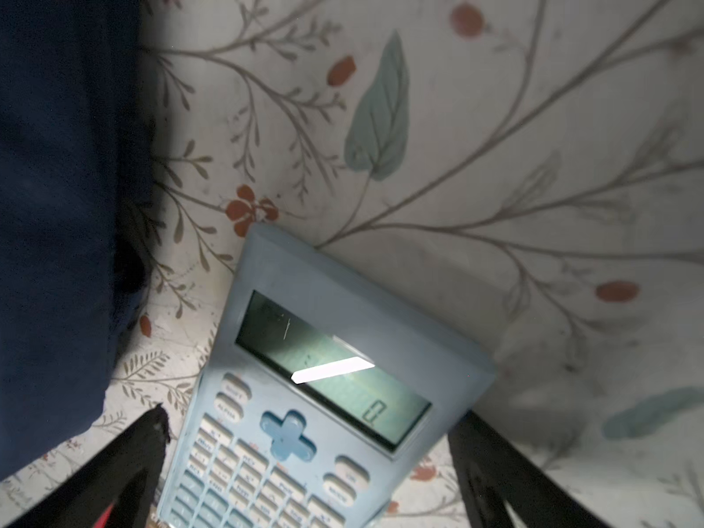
Q: Along the viewing direction, how far away is the surface at x=643, y=209?
a. 7.7 cm
b. 11.6 cm
c. 5.2 cm
d. 3.4 cm
A: a.
Q: What is the distance between the surface at x=107, y=286 and the calculator at x=291, y=467, measured point to point?
a. 21.0 cm
b. 13.3 cm
c. 8.5 cm
d. 5.4 cm
A: c.
Q: Would the calculator at x=291, y=467 be more than 17 cm from the camera in this shot?
a. Yes
b. No
A: b.
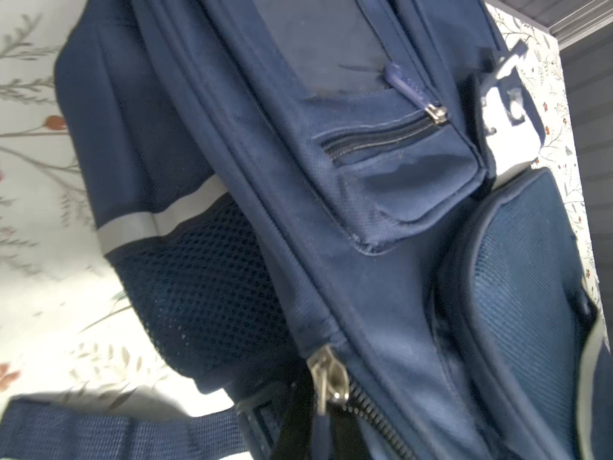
Q: Along the viewing direction, how far away is the surface at x=518, y=36?
a. 10.5 cm
b. 80.1 cm
c. 20.6 cm
d. 40.7 cm
A: d.
Q: What is the distance between the metal zip slider at x=327, y=378 and the surface at x=209, y=30, measured point to point?
a. 23.2 cm
b. 11.1 cm
c. 48.4 cm
A: b.
Q: Would the metal zip slider at x=327, y=378 be more than 4 cm from the camera in this shot?
a. No
b. Yes
A: b.
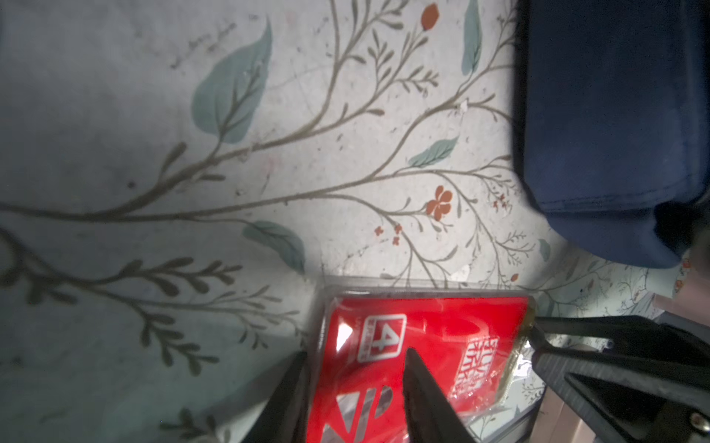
Q: Along the viewing direction, how far away is the surface at x=244, y=257?
a. 7.6 cm
b. 23.3 cm
c. 13.4 cm
d. 40.8 cm
A: a.
Q: What is the distance between the student bag at x=607, y=114 and the surface at x=574, y=294, measured point to point?
a. 11.5 cm
b. 6.8 cm
c. 32.4 cm
d. 19.3 cm
A: d.
Q: Would the student bag at x=607, y=114 be more than 20 cm from the camera in this shot?
a. No
b. Yes
A: a.
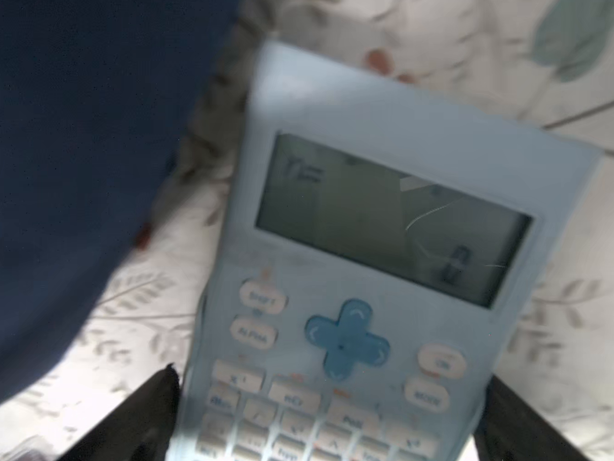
Q: Along the viewing direction, how far away is the light blue calculator at x=354, y=277?
a. 7.6 cm
b. 4.5 cm
A: a.
Q: What is the distance between the surface at x=274, y=270 and the light blue calculator at x=354, y=277, measured point to point?
a. 3.1 cm
b. 2.0 cm
A: b.
Q: Would the surface at x=554, y=396 be more than 5 cm from the camera in this shot?
a. Yes
b. No
A: a.
